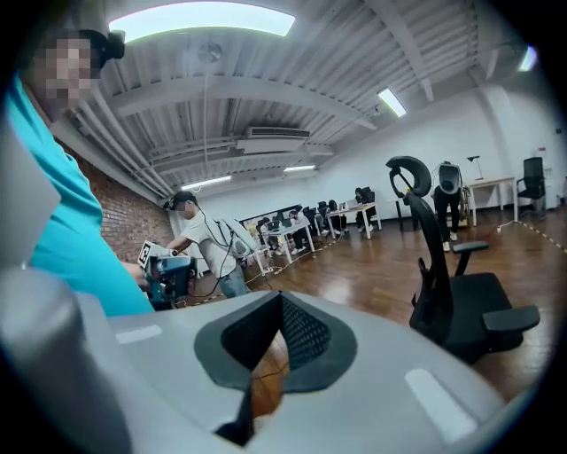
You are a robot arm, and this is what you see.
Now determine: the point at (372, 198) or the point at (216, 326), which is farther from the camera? the point at (372, 198)
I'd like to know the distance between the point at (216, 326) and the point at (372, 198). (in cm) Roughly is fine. ~401 cm
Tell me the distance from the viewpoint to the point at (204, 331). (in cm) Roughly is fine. ~5 cm
